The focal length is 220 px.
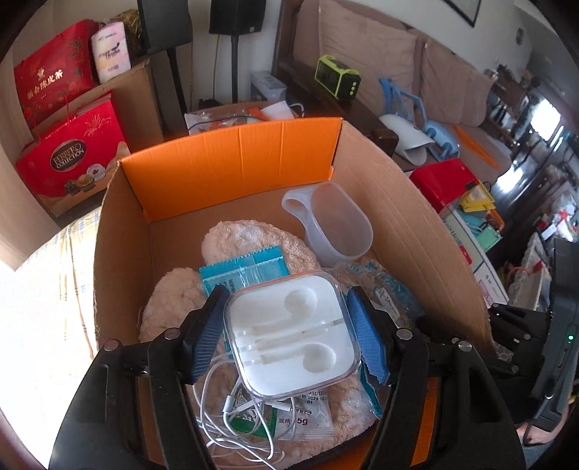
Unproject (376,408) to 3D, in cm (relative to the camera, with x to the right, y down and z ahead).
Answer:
(6.4, 12.5, 11.3)

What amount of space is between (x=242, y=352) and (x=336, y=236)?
0.131m

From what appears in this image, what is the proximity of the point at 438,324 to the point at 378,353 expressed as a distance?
157 mm

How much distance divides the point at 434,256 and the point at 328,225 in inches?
3.97

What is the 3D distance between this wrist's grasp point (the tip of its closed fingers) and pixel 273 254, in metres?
0.049

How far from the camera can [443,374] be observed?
0.057 meters

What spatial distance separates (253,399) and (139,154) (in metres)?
0.213

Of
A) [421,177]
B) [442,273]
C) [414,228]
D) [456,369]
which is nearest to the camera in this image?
[456,369]

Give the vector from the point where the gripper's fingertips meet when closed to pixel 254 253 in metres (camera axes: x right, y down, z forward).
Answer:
(-0.026, -0.019, 0.042)

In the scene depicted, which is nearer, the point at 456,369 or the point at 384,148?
the point at 456,369

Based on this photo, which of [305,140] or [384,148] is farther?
[384,148]

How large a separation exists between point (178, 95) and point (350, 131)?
28.39 inches

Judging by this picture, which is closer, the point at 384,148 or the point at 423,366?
the point at 423,366

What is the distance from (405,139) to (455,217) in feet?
1.086

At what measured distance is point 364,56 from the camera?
0.621 metres

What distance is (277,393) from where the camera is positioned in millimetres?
84

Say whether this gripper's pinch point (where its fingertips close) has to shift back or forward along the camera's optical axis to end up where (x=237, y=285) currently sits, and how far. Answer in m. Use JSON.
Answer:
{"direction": "forward", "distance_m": 0.029}

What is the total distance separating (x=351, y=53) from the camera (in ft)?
1.976

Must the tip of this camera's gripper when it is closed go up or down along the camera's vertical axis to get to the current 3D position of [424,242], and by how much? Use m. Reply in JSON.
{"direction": "up", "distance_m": 0.026}

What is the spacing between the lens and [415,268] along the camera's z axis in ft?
0.612

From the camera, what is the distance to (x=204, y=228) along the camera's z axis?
231 mm

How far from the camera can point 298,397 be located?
0.388 ft

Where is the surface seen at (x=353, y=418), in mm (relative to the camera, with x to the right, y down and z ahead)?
(46, 130, 112)

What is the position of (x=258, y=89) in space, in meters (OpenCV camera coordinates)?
(-0.119, -0.598, 0.791)

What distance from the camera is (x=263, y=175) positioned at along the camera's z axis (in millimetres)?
247

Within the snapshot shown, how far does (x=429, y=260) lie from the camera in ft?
0.557

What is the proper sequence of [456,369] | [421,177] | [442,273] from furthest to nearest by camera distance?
[421,177] → [442,273] → [456,369]
